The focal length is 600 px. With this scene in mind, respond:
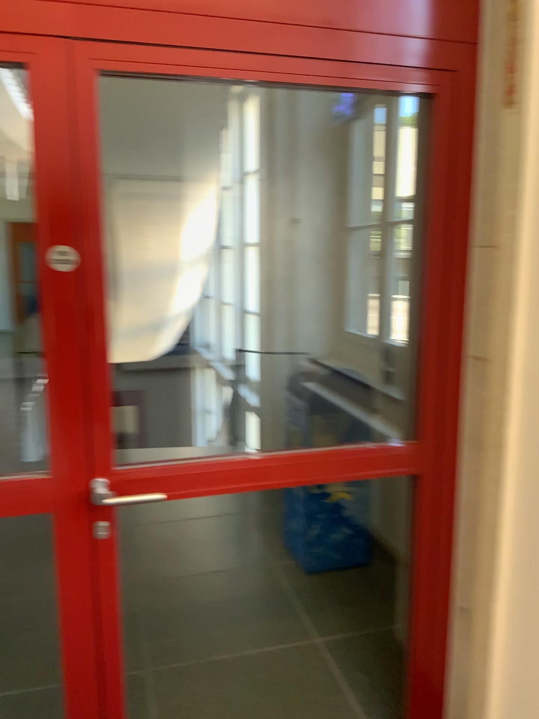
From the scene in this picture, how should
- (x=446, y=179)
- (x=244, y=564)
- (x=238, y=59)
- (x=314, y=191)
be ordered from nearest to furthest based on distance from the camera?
(x=238, y=59), (x=446, y=179), (x=244, y=564), (x=314, y=191)

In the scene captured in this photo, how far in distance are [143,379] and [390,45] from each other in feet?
10.9

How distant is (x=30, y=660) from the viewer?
96.5 inches

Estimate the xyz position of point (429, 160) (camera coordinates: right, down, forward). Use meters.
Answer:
(0.44, -0.52, 1.62)

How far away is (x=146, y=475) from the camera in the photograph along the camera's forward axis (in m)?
1.57

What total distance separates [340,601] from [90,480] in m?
1.80

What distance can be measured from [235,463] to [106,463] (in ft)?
1.11

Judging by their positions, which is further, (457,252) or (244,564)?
(244,564)

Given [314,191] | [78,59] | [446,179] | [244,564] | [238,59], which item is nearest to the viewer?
[78,59]

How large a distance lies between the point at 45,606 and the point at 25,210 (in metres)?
2.08

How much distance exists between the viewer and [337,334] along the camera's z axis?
12.6 feet

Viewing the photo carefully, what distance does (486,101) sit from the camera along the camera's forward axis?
1.58 m

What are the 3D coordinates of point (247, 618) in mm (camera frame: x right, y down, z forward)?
(-97, 1212, 2725)

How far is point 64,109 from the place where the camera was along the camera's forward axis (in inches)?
53.0

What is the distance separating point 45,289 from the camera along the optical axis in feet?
4.57

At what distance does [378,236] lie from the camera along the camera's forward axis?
10.5ft

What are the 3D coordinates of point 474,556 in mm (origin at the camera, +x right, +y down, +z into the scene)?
(612, 608, 1779)

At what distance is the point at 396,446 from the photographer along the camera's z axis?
1767 millimetres

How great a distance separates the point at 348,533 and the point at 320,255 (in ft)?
5.85

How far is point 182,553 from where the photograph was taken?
3.29m

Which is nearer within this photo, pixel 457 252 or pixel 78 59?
pixel 78 59

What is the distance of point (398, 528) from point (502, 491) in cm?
158

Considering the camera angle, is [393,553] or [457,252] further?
[393,553]
